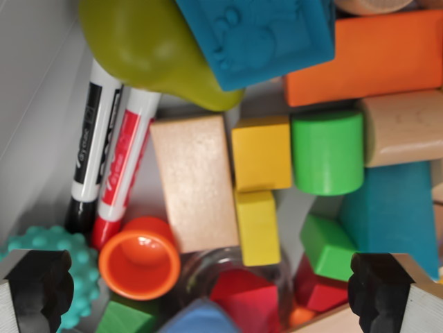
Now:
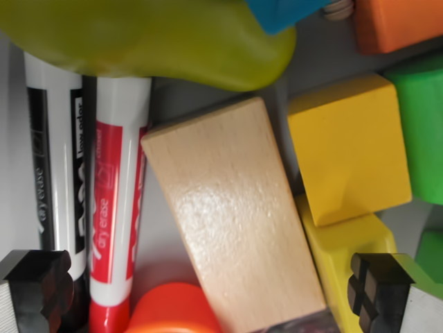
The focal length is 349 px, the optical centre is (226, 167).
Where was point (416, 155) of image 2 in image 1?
[298, 163]
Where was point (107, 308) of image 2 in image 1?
[107, 222]
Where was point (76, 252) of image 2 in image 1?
[95, 184]
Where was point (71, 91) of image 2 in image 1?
[115, 89]
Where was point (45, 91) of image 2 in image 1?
[101, 87]
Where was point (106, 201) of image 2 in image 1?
[122, 156]
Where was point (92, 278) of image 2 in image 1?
[101, 202]
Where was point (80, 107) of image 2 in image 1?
[117, 99]
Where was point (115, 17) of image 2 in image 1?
[155, 70]
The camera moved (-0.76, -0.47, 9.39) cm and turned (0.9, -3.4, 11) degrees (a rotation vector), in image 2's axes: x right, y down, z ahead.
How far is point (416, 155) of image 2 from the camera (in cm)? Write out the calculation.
In image 1: (298, 163)
Lens distortion: small
Corrected for the turn = (298, 163) rotated by (-0.9, 3.4, -11) degrees = (318, 153)
Parallax in x = 318 - 416 = -98 px
Pixels from centre = 318 - 226 = 92 px
Depth = (focal length · move right - pixels from centre · move ahead) / parallax = (349 · (-0.76) - 92 · 9.39) / (-98) = (-265.24 - 863.88) / (-98) = -1129.12 / (-98) = 11.5 cm
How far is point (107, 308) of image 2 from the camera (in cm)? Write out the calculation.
In image 1: (107, 222)
Lens distortion: small
Corrected for the turn = (107, 222) rotated by (-0.9, 3.4, -11) degrees = (142, 246)
Parallax in y = 246 - 308 = -62 px
Pixels from centre = 246 - 167 = 79 px
Depth = (focal length · move down - pixels from centre · move ahead) / parallax = (349 · (-0.47) - 79 · 9.39) / (-62) = (-164.03 - 741.81) / (-62) = -905.84 / (-62) = 14.6 cm
